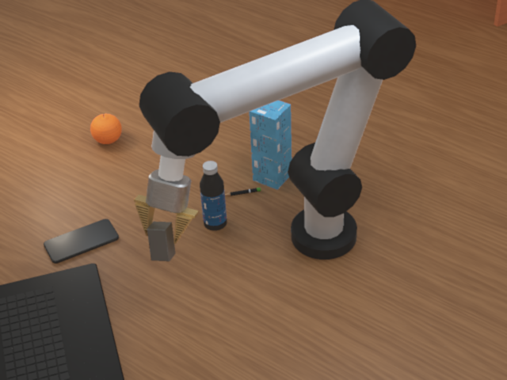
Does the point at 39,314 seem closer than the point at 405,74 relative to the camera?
Yes

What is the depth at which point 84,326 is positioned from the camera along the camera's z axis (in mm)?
1793

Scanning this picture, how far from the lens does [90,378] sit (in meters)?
1.70

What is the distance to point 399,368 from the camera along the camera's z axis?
1.70 metres

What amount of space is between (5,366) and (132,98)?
0.88m

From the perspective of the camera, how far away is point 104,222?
2021 mm

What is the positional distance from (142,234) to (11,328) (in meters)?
0.35

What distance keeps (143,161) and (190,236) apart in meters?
0.29

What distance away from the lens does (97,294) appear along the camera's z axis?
1.86 meters

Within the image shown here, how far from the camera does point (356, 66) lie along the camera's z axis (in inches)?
65.74

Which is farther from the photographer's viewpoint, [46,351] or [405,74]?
[405,74]

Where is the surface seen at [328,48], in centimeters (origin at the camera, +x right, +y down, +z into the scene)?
(13.3, -25.2, 164.0)

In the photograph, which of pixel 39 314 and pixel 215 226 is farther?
pixel 215 226

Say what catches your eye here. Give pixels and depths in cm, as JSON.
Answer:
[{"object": "phone", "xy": [81, 241], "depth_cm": 197.9}, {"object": "bottle", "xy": [212, 197], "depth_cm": 193.3}]

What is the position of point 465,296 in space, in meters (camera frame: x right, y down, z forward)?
(0.421, 0.212, 1.827)

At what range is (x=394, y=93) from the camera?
2.35 m

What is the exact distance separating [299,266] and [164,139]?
18.96 inches

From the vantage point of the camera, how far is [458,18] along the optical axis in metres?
2.61
